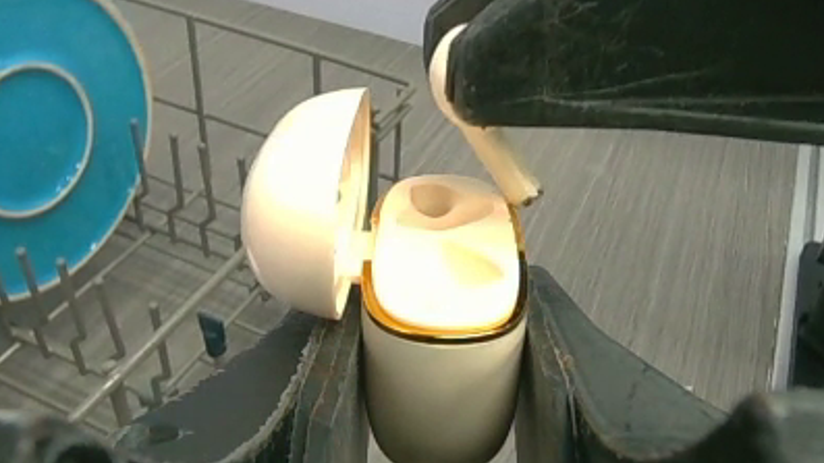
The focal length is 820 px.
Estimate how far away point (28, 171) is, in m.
0.411
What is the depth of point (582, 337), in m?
0.104
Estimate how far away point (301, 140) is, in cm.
10.4
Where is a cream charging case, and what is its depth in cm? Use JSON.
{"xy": [438, 264], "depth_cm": 11.1}
